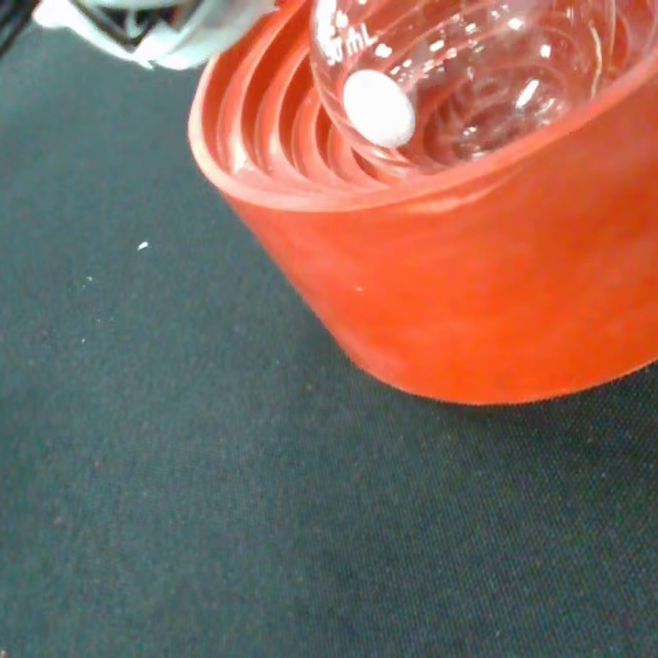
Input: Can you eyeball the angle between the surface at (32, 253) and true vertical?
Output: About 90°.
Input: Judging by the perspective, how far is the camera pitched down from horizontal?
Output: About 42°.
